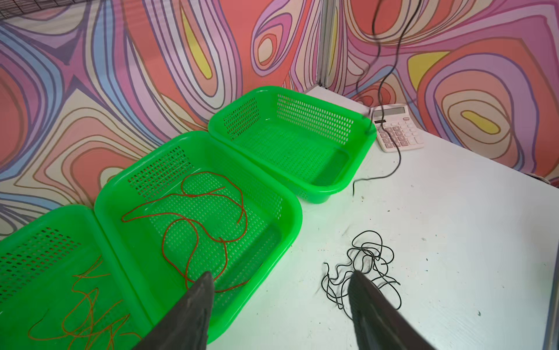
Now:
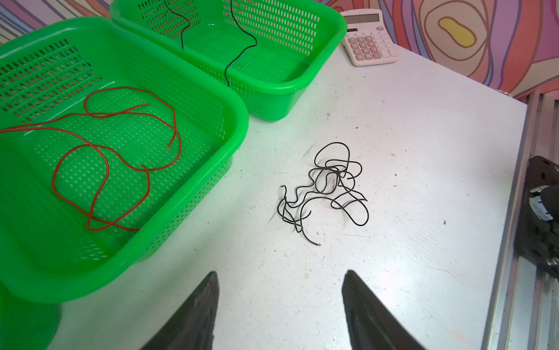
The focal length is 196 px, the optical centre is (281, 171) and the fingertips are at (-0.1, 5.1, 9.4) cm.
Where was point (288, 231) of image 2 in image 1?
[331, 306]
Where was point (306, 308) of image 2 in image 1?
out of view
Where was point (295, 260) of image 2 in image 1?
[338, 335]
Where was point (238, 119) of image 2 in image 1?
[295, 215]
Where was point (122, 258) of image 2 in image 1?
[223, 323]
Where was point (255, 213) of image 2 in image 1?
[303, 286]
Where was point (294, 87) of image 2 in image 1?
[336, 190]
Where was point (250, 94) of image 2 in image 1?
[301, 189]
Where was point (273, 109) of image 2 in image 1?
[317, 197]
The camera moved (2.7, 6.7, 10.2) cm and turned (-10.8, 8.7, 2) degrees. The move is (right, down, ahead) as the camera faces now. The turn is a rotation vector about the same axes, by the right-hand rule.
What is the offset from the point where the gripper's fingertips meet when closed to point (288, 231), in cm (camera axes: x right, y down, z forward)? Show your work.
Same point in image 1: (331, 306)
Lens distortion: small, but non-square pixels can throw off triangulation
Depth by eye ~ 27.9 cm
Right of the camera ~ 1.1 cm
Down from the camera ~ 8.0 cm
Offset = (right, down, depth) - fingertips = (1.1, 8.0, 27.9) - (-0.1, 5.1, 9.4) = (1.2, 2.9, 18.5) cm
Would the fingertips close on that exact spot? no
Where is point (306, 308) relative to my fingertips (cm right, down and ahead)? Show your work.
Same point in image 1: out of view, so can't triangulate
Depth by eye ~ 23.9 cm
Right of the camera ~ 3.1 cm
Down from the camera ~ 15.6 cm
Offset = (right, down, depth) - fingertips = (3.1, 15.6, 23.9) - (-0.1, 5.1, 9.4) = (3.2, 10.5, 14.5) cm
Would the fingertips close on that exact spot? no
